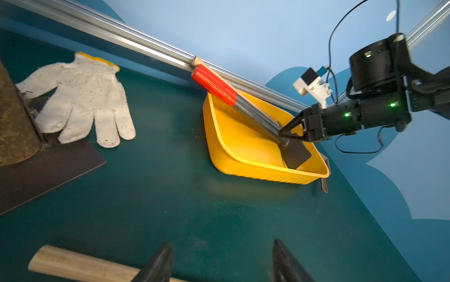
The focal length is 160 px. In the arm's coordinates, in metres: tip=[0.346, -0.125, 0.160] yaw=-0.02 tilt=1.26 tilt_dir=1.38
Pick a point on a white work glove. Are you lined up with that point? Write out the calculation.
White work glove: pixel (88, 97)
Going straight down, the gripper lands at: (165, 275)
Gap right in the image ~ -0.187 m
Gap up in the image ~ 0.220 m
Image right, in the arm's axes = (cos(yaw), sin(yaw)) = (cos(-0.02), sin(-0.02)) = (1.000, -0.020)
Image up, in the arm's axes = (-sin(yaw), cos(yaw)) = (0.020, 1.000)
Move = gap right * image right + gap up * image up = -0.187 * (1.000, -0.020) + 0.220 * (0.020, 1.000) = (-0.183, 0.224) m
Goal = tip + move = (0.346, -0.125) + (-0.183, 0.224) = (0.163, 0.099) m
Length of the move = sqrt((-0.183)**2 + 0.224**2) = 0.289 m
Lined up (within 0.02 m)? 0.289 >= 0.02, so no
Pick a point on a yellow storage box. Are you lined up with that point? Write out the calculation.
Yellow storage box: pixel (244, 152)
Going straight down, the gripper lands at: (165, 275)
Gap right in the image ~ 0.134 m
Gap up in the image ~ 0.241 m
Image right, in the arm's axes = (cos(yaw), sin(yaw)) = (cos(-0.02), sin(-0.02)) = (1.000, -0.020)
Image up, in the arm's axes = (-sin(yaw), cos(yaw)) = (0.020, 1.000)
Move = gap right * image right + gap up * image up = 0.134 * (1.000, -0.020) + 0.241 * (0.020, 1.000) = (0.139, 0.238) m
Goal = tip + move = (0.346, -0.125) + (0.139, 0.238) = (0.485, 0.113) m
Length of the move = sqrt(0.139**2 + 0.238**2) = 0.276 m
Lined up (within 0.02 m)? 0.276 >= 0.02, so no
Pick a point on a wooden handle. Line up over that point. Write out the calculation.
Wooden handle: pixel (55, 261)
Going straight down, the gripper lands at: (165, 275)
Gap right in the image ~ -0.106 m
Gap up in the image ~ 0.002 m
Image right, in the arm's axes = (cos(yaw), sin(yaw)) = (cos(-0.02), sin(-0.02)) = (1.000, -0.020)
Image up, in the arm's axes = (-sin(yaw), cos(yaw)) = (0.020, 1.000)
Move = gap right * image right + gap up * image up = -0.106 * (1.000, -0.020) + 0.002 * (0.020, 1.000) = (-0.106, 0.004) m
Goal = tip + move = (0.346, -0.125) + (-0.106, 0.004) = (0.240, -0.121) m
Length of the move = sqrt((-0.106)**2 + 0.004**2) = 0.106 m
Lined up before moving (within 0.02 m)? 0.106 >= 0.02, so no
